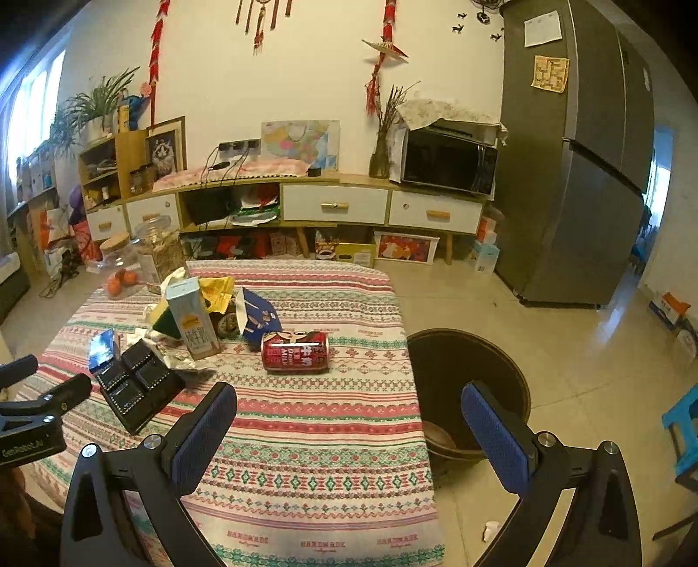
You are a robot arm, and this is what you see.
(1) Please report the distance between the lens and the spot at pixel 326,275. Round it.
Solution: 56 cm
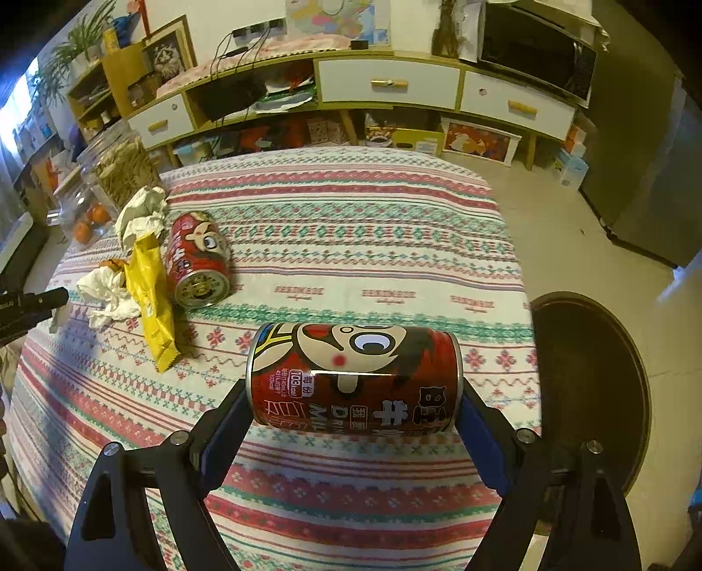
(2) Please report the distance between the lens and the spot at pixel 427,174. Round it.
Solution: 28 cm
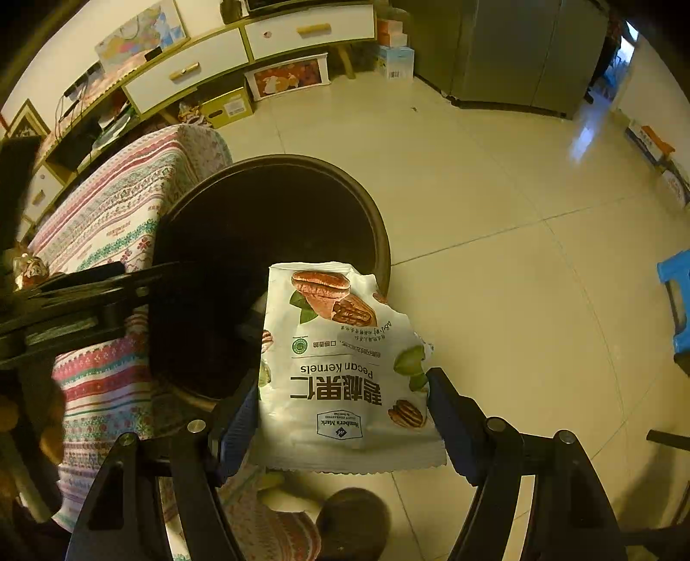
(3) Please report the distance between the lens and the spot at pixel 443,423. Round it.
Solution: 9 cm
